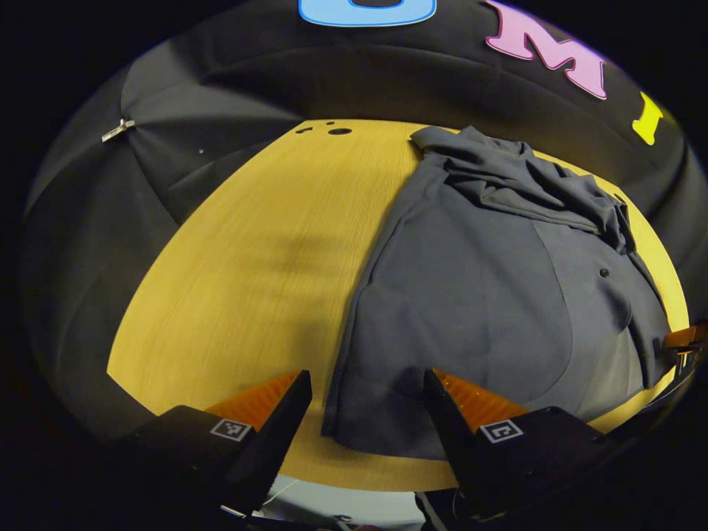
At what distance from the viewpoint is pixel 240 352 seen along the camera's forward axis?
0.542 ft

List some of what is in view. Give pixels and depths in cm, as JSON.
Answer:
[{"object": "dark grey shirt", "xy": [480, 295], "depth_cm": 19.1}, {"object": "yellow wooden table", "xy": [251, 265], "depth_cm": 22.2}]

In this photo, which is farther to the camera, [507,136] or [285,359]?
[507,136]

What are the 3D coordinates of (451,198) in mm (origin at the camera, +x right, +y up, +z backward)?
(128, 103, -282)

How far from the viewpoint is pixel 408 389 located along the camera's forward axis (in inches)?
5.66

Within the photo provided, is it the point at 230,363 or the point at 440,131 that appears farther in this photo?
the point at 440,131

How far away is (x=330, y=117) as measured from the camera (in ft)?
1.745

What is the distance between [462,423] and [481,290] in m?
0.152

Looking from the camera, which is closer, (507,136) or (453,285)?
(453,285)

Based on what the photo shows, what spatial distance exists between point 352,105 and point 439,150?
0.341 metres

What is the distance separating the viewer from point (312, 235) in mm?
244

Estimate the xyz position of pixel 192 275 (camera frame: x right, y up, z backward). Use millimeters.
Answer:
(-180, -11, -217)

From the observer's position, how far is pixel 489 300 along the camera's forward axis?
7.35 inches

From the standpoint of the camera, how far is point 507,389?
13.4cm

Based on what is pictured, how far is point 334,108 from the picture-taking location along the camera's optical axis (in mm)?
493

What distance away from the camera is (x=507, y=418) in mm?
66

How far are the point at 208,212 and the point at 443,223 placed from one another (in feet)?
1.049

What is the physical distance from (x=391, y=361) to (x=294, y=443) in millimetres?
105
